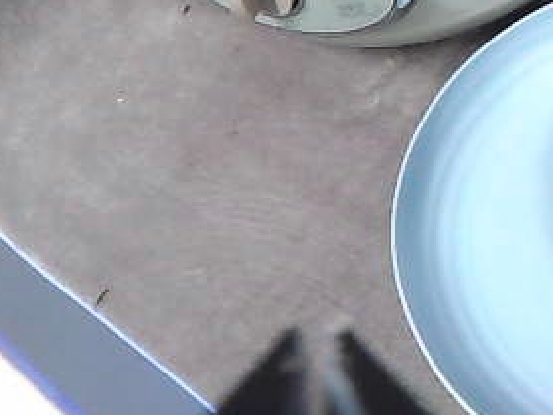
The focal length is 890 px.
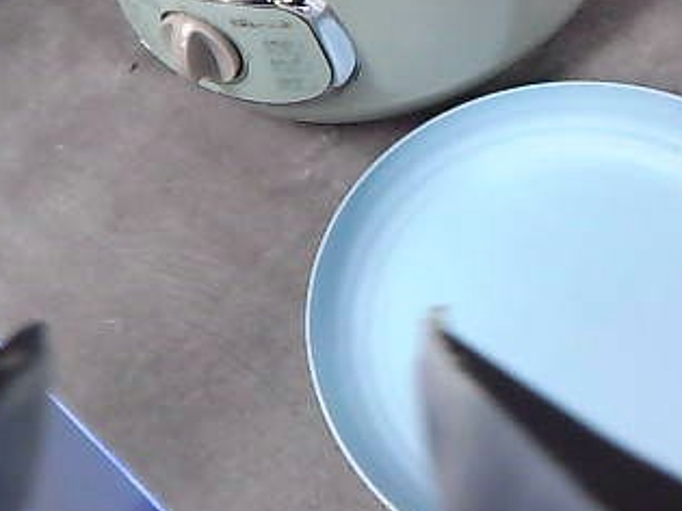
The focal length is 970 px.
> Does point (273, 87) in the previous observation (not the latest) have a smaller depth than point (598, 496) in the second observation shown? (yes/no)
No.
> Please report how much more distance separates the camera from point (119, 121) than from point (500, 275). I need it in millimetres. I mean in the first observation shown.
115 mm.
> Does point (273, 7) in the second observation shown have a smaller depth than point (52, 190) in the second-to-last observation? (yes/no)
Yes.
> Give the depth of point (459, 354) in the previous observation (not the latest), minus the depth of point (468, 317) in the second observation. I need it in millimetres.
-69 mm.
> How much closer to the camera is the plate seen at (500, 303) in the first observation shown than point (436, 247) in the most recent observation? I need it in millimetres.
77 mm.
